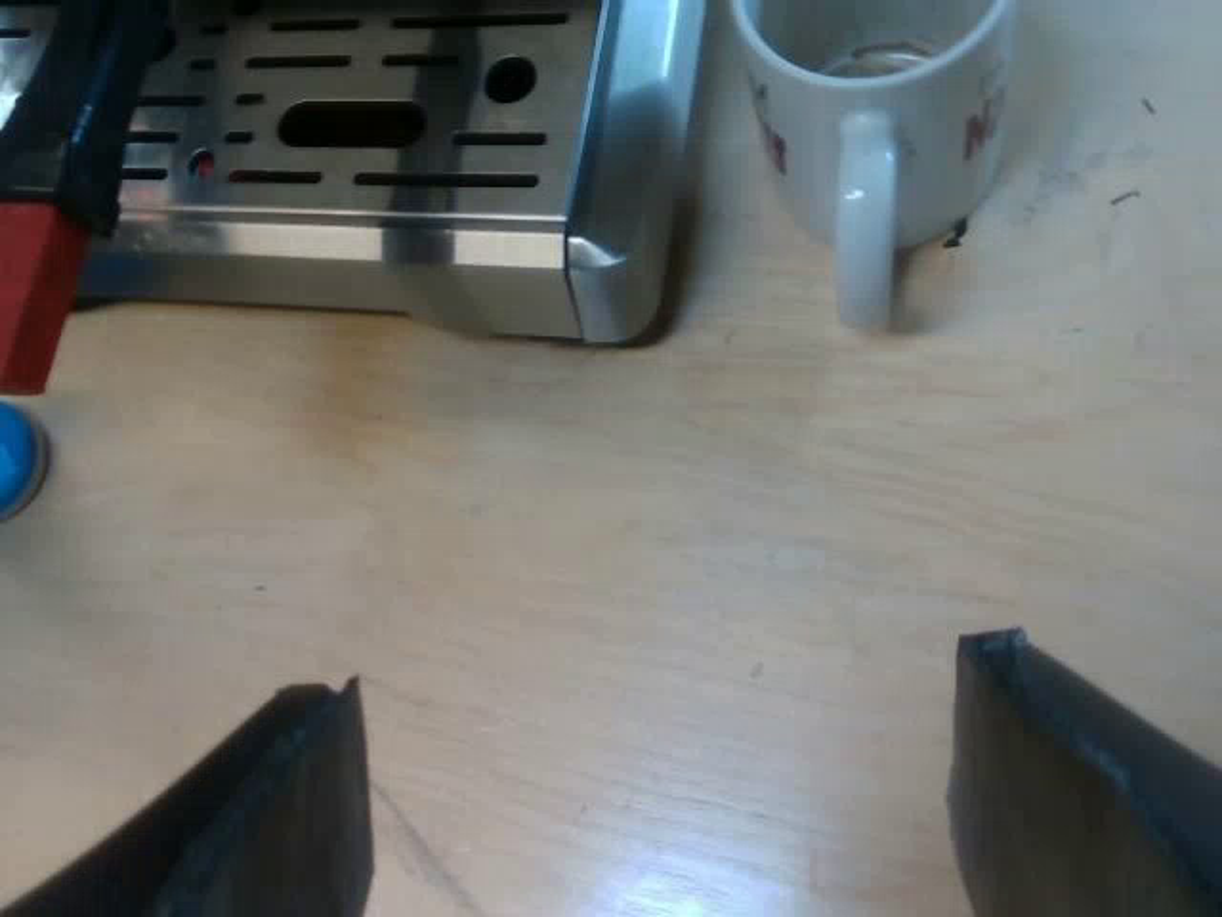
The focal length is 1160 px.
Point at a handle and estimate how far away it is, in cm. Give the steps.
Position in the image: (867, 134)
Edge pixels: (860, 327), (872, 111)
Size in pixels = √((872 − 860)² + (327 − 111)²) = 216 px
Physical size ≈ 6.6 cm
Distance = focal length × physical size / size in pixels = 1160 × 6.6 / 216 = 35.4 cm
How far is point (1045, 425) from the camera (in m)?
0.38
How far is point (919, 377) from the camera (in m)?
0.40
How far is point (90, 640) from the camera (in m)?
0.43
